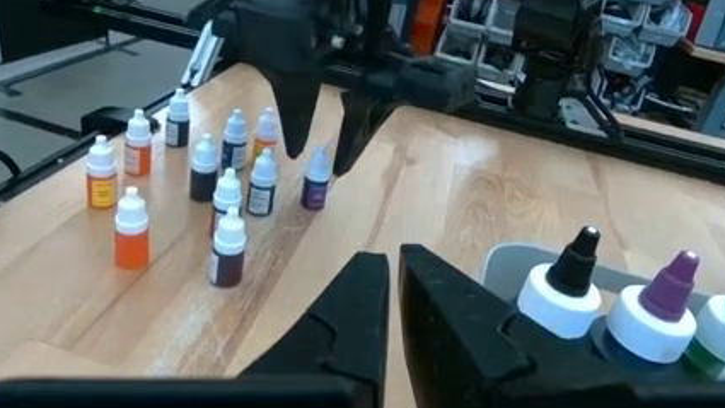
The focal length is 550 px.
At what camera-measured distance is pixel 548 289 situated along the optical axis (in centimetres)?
21.3

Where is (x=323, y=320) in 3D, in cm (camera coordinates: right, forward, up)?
(-0.5, 7.3, -1.5)

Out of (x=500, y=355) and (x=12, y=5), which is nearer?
(x=500, y=355)

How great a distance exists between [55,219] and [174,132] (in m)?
0.130

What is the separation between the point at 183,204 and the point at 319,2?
0.177 meters

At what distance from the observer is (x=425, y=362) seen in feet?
0.288

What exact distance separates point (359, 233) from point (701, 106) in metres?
2.321

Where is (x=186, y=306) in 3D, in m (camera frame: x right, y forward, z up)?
(-0.096, 0.301, -0.056)

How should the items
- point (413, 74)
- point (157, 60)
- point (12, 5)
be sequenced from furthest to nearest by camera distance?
1. point (157, 60)
2. point (12, 5)
3. point (413, 74)

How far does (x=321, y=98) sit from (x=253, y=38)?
1.055 ft

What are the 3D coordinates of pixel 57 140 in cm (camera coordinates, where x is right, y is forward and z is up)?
(-117.2, 204.7, 24.2)

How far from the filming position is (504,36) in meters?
2.146

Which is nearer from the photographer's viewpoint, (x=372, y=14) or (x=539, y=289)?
(x=539, y=289)

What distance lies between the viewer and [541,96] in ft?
2.017

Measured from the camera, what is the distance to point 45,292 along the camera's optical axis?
0.945ft

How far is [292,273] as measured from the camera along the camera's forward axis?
34.4 centimetres

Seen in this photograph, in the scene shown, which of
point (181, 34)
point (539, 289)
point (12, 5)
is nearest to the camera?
point (539, 289)

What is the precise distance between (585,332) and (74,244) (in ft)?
0.918

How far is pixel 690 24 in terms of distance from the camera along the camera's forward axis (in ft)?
6.536

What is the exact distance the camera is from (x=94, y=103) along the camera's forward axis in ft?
7.886

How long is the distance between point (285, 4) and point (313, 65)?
0.035 meters

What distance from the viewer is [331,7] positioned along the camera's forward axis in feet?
0.944

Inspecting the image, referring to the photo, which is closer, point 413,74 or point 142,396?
point 142,396
